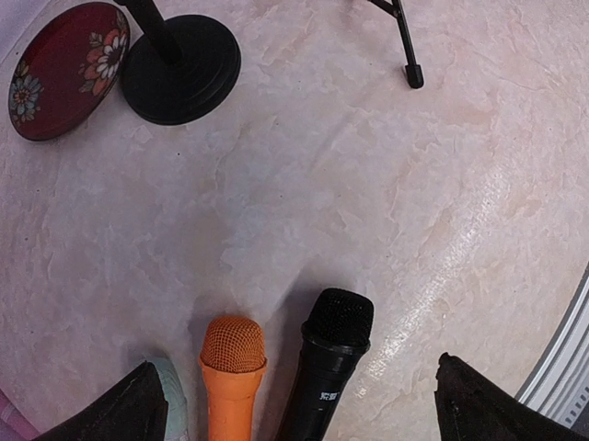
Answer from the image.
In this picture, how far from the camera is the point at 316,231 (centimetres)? 25.0 centimetres
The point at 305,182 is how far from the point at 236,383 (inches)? 6.2 inches
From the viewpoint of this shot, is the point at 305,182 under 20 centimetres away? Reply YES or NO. NO
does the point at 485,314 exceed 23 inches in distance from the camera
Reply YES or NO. NO
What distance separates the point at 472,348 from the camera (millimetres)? 245 millimetres
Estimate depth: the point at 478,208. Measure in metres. 0.252 metres
